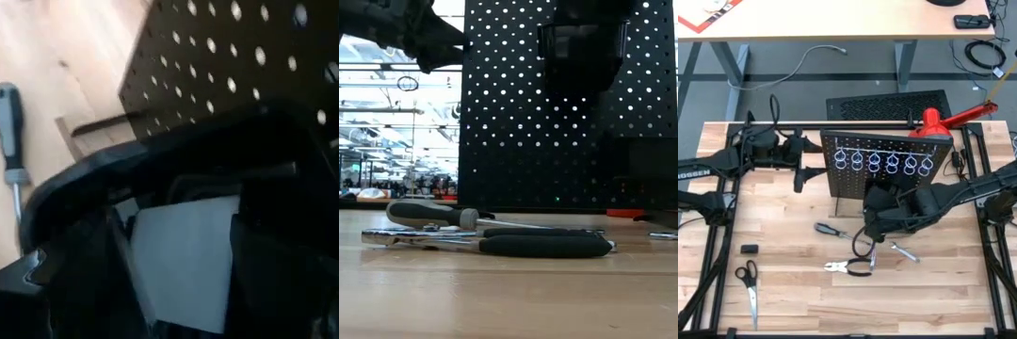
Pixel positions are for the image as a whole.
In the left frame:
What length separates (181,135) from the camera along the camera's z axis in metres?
0.115

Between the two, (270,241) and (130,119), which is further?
(130,119)

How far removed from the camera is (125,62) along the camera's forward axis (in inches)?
14.28

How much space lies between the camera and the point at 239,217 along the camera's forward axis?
0.337 ft

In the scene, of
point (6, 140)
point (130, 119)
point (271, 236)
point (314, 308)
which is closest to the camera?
point (314, 308)

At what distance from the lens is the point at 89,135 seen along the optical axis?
325 mm

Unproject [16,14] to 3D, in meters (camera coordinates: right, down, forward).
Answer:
(-0.180, -0.183, 0.339)

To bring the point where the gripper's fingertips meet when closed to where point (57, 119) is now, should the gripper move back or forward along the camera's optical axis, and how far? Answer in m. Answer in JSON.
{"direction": "forward", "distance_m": 0.210}

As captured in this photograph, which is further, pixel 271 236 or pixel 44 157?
pixel 44 157

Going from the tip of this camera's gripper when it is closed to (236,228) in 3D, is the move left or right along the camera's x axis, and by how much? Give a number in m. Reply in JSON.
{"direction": "right", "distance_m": 0.021}

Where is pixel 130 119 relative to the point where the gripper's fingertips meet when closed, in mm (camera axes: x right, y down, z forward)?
(-45, -75, 226)

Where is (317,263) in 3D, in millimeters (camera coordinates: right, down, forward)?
(33, 21, 71)

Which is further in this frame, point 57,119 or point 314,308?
point 57,119

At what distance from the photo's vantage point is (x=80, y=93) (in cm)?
33.6

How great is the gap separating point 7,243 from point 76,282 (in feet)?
0.810

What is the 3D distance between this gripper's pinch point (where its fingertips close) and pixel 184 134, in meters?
0.033

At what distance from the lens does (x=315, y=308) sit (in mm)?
65

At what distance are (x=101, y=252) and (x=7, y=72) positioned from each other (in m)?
0.305

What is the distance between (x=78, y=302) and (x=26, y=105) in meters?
0.294

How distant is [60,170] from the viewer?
1.002 feet

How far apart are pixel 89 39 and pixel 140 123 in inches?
5.36

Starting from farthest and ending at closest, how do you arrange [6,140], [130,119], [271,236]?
[130,119] → [6,140] → [271,236]

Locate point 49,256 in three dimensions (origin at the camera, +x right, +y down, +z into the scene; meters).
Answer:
(-0.027, 0.020, 0.066)

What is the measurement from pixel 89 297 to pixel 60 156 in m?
0.251

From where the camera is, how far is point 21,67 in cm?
32.4

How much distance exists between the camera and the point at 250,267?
92 millimetres

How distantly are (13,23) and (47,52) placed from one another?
0.052 m
